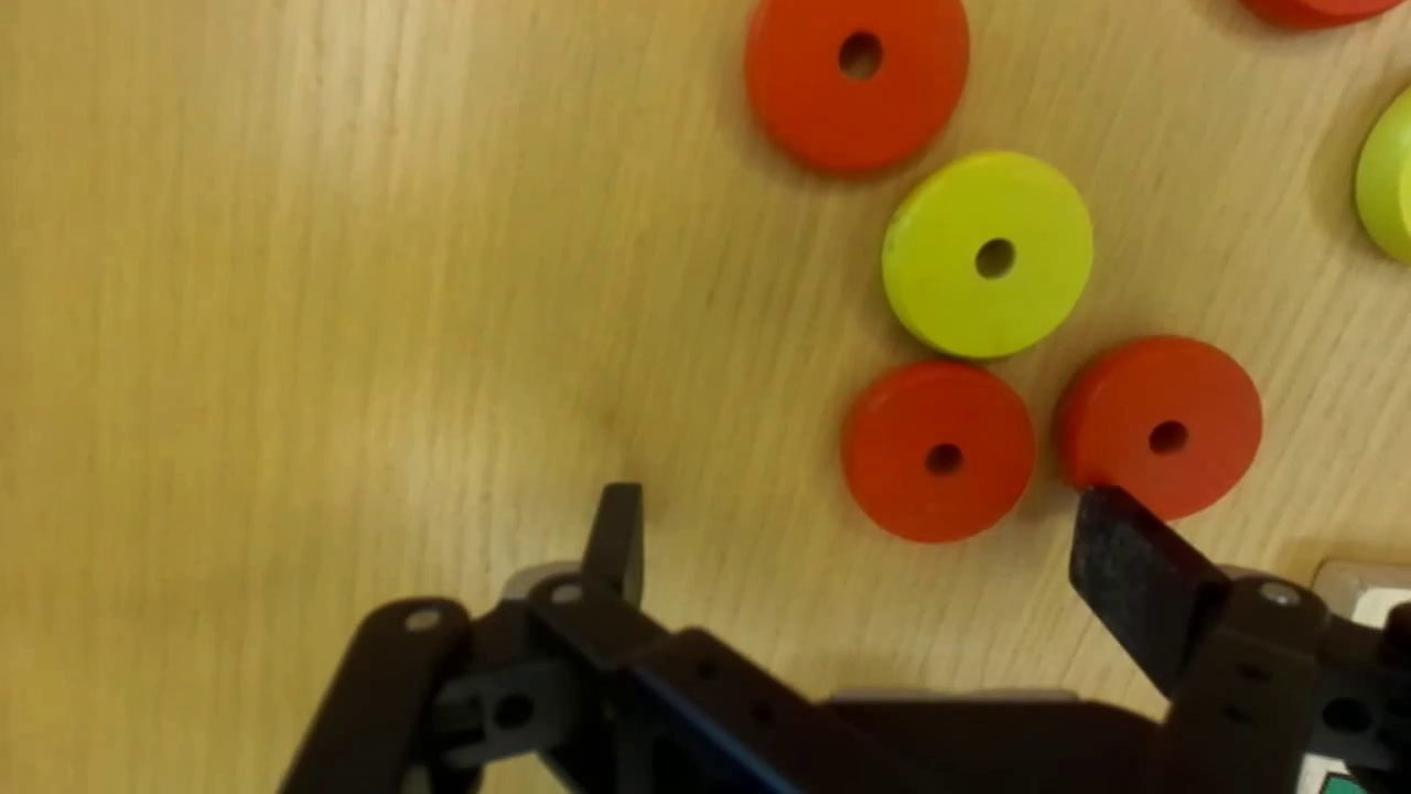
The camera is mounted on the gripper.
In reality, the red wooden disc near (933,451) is 0.04 m wide.
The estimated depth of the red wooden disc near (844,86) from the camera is 0.13 m.
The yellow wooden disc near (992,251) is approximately 0.04 m in width.
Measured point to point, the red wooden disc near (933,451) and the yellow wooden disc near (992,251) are 0.04 m apart.
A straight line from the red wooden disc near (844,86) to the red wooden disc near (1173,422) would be 0.09 m long.
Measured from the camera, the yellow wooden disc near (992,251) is 0.15 m away.
